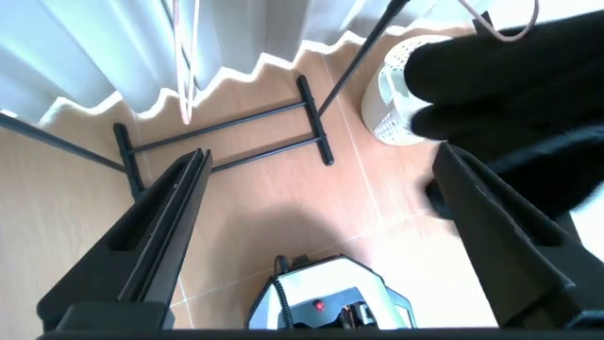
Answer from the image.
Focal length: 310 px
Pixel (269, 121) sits one hundred thirty centimetres from the camera.
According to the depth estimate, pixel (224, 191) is one hundred twenty-two centimetres from the camera.
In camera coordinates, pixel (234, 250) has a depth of one hundred nineteen centimetres.
